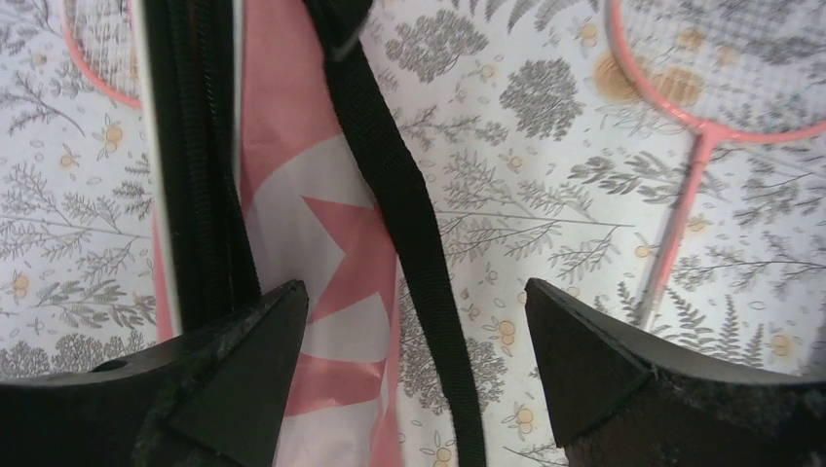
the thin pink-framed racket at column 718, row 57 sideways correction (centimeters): 21.9 to the right
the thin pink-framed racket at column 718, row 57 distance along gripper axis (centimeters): 21.3
